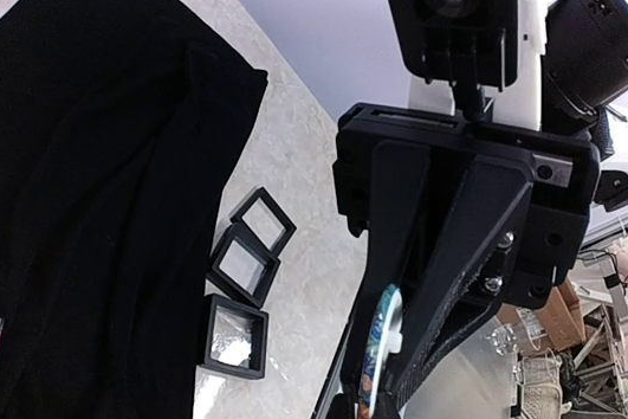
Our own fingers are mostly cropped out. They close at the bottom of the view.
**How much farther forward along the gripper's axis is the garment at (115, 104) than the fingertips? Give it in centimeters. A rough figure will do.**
Roughly 31 centimeters

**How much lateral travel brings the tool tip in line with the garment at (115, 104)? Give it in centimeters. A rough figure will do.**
Left: 24 centimeters

